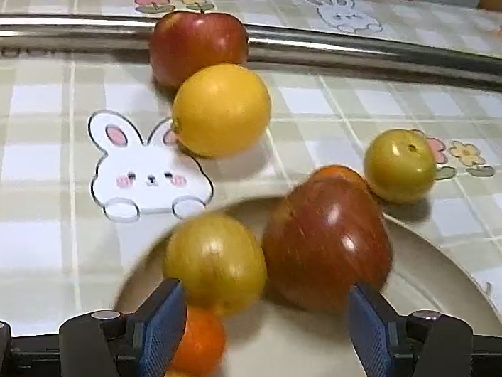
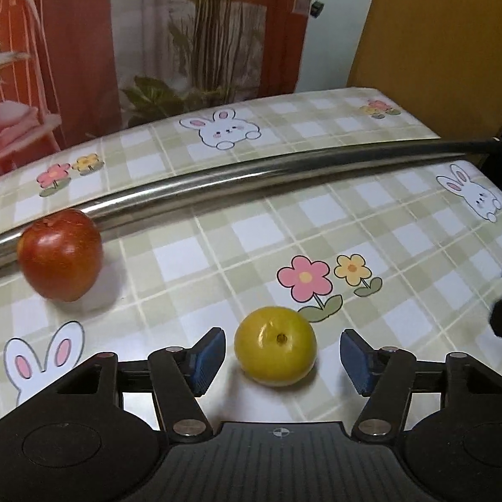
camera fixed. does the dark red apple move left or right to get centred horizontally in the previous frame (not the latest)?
left
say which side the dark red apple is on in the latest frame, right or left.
left
